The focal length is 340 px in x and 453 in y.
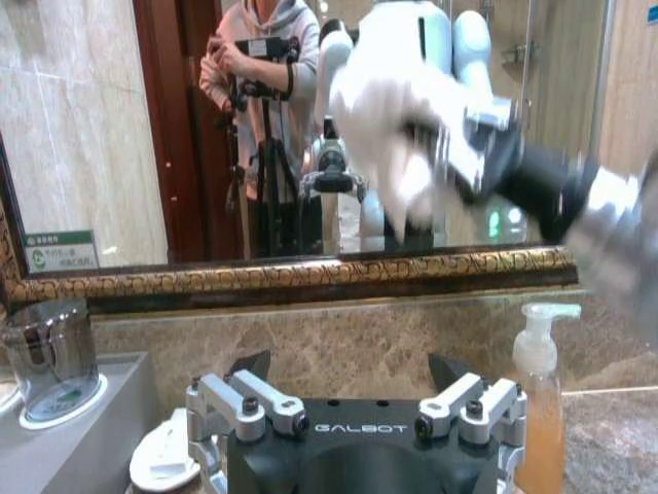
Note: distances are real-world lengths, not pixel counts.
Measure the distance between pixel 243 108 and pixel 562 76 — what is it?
6.381ft

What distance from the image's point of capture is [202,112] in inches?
57.58

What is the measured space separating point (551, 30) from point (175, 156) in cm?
231.3

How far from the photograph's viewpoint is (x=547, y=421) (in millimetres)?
318

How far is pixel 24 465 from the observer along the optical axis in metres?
0.285

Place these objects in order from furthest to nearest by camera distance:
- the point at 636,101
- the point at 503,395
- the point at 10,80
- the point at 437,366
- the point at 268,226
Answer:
the point at 636,101 → the point at 268,226 → the point at 10,80 → the point at 437,366 → the point at 503,395

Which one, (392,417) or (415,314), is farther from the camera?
(415,314)

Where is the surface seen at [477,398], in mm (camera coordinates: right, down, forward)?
(57, 44, 130)

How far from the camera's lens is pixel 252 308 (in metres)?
0.411

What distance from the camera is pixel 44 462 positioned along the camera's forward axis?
28.6cm

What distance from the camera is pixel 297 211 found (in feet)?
4.323

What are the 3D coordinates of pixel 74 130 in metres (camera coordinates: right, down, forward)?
(-0.496, -0.171, 0.633)

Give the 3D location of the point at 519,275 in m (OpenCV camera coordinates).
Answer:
(0.228, 0.024, 0.404)

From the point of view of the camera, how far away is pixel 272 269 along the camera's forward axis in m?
0.396

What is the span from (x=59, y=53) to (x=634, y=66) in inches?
87.41

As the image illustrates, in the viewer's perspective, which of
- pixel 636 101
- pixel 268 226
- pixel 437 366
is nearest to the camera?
pixel 437 366

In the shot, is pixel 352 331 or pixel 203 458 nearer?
pixel 203 458

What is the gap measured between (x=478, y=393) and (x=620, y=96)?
2.159 metres

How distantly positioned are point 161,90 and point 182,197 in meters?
0.350

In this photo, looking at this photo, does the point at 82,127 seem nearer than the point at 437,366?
No

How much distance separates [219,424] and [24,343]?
0.308m

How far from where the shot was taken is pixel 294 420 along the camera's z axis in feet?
0.379

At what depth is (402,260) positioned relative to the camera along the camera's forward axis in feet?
1.294
